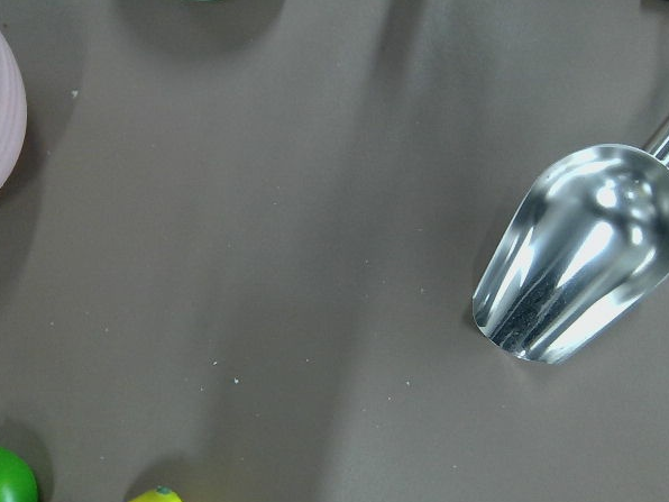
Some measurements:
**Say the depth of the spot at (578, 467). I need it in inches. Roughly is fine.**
13 inches

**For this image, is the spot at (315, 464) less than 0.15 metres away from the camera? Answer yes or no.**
no

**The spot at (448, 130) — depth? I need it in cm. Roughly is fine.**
37 centimetres

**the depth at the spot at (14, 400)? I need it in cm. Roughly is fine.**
37 centimetres

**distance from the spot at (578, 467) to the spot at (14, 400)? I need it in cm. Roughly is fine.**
39 centimetres

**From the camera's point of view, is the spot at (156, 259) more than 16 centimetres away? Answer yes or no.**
yes

